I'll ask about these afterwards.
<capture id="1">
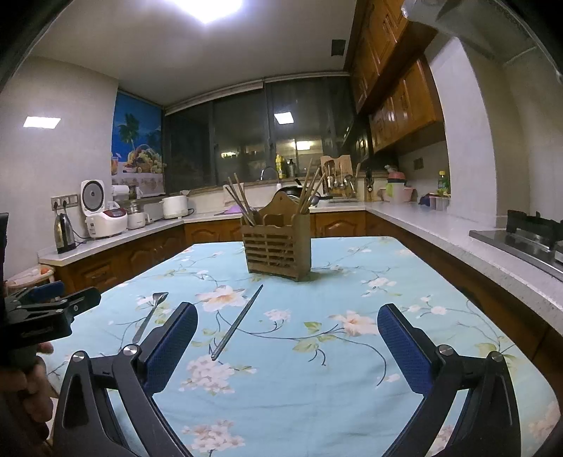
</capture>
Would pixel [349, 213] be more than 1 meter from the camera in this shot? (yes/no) yes
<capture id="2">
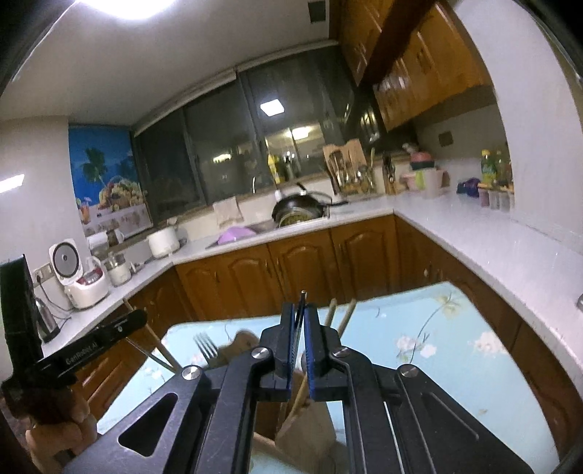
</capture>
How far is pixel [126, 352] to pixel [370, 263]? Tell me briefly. Looks like 1.42 meters.
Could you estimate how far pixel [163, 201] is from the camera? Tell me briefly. 2.00 meters.
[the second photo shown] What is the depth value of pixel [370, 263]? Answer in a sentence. It's 1.20 meters away.
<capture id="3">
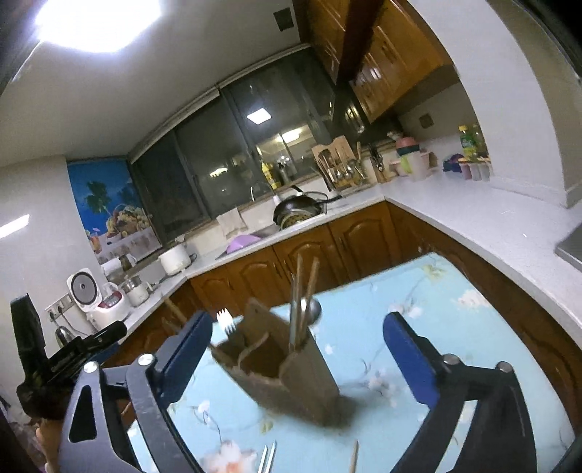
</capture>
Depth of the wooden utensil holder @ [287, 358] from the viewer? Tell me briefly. 0.22 meters from the camera.
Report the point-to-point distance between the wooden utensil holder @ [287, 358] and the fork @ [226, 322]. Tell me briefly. Estimated: 0.16 meters.
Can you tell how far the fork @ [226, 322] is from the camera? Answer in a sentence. It's 0.34 meters away.
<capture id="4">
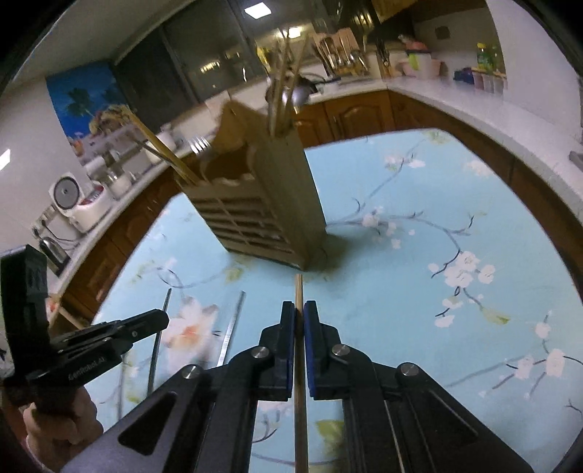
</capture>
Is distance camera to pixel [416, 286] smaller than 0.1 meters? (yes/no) no
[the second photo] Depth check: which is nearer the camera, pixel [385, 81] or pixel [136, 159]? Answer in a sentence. That would be pixel [385, 81].
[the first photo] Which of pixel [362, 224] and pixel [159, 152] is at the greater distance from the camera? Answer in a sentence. I'd go with pixel [159, 152].
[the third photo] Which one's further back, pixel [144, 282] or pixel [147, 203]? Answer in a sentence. That would be pixel [147, 203].
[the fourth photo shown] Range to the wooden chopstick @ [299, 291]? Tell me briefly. Maybe 0.14 meters.
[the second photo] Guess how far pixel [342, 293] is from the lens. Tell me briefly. Estimated at 1.28 meters.
